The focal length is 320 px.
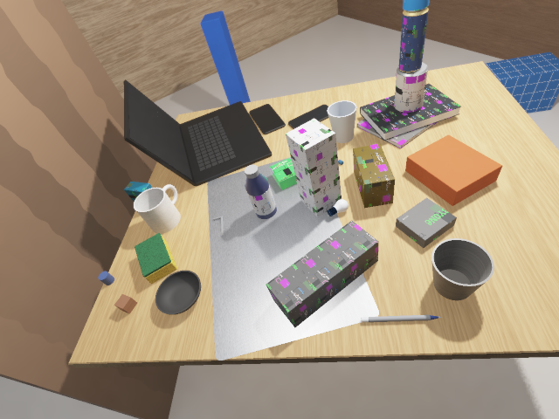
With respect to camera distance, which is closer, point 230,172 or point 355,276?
point 355,276

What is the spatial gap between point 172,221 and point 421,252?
57.6 cm

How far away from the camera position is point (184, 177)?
2.824 ft

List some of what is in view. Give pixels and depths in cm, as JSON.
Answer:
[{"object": "bulb", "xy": [338, 208], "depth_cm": 70.8}, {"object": "laptop", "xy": [194, 139], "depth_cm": 103.6}, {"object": "can", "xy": [412, 40], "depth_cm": 72.5}, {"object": "sponge", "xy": [155, 258], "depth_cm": 70.4}]

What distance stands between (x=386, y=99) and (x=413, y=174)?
0.956 ft

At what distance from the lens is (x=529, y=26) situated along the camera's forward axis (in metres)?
2.081

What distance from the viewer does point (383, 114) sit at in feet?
2.875

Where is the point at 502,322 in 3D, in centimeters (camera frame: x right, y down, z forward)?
(36.0, 18.3, 51.2)

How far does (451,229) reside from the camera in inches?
25.25

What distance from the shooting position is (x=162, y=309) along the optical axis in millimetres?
633

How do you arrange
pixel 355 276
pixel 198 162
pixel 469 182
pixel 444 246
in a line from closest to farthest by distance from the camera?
pixel 444 246, pixel 355 276, pixel 469 182, pixel 198 162

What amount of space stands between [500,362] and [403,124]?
3.071 ft

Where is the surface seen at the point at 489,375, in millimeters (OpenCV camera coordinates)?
(730, 578, 1102)

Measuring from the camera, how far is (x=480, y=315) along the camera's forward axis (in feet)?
1.723

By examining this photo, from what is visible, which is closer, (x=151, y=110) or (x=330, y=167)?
(x=330, y=167)

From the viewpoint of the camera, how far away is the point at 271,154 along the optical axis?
2.983ft

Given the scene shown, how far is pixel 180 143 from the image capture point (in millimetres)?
996

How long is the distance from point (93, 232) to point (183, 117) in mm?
510
